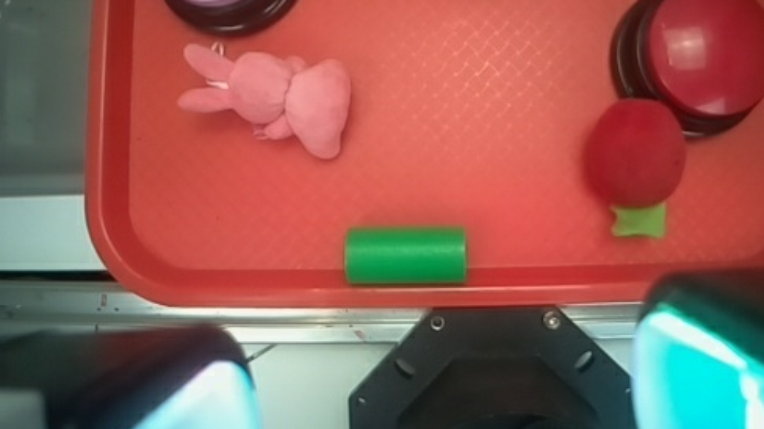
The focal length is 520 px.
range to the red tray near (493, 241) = 28.5 cm
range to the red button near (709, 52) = 25.2 cm
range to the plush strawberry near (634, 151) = 24.9 cm
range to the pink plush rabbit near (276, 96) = 26.2 cm
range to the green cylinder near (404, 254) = 25.6 cm
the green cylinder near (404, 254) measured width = 2.8 cm
